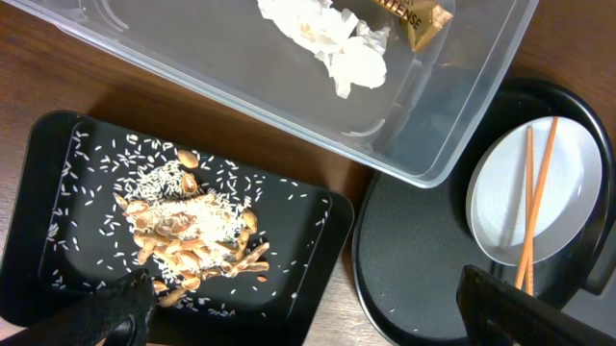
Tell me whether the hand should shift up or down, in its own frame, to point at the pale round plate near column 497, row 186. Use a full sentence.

In the gripper's own frame, pointing straight at the pale round plate near column 497, row 186 requires the gripper to move down.

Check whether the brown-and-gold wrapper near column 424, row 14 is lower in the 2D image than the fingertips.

No.

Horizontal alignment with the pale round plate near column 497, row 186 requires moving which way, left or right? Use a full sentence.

Relative to my fingers, the pale round plate near column 497, row 186 is on my right.

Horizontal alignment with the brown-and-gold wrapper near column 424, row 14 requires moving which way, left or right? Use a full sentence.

Relative to my fingers, the brown-and-gold wrapper near column 424, row 14 is on my right.

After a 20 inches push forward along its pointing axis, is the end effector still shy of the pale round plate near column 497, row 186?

no

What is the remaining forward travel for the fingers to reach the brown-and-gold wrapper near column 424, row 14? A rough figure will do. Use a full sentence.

In the gripper's forward direction, the gap from the tips to the brown-and-gold wrapper near column 424, row 14 measures 24 centimetres.

